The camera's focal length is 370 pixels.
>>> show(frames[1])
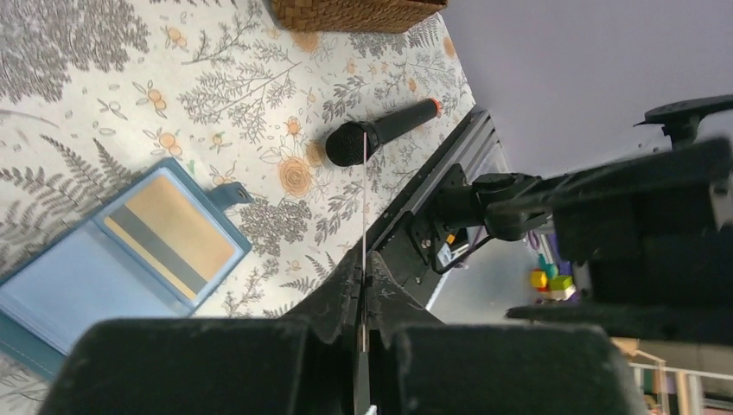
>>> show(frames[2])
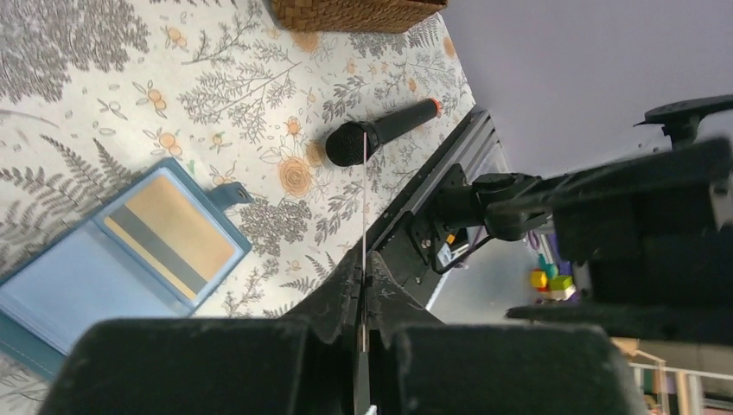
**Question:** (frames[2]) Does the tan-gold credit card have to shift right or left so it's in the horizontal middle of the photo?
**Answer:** right

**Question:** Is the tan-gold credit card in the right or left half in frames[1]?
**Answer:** left

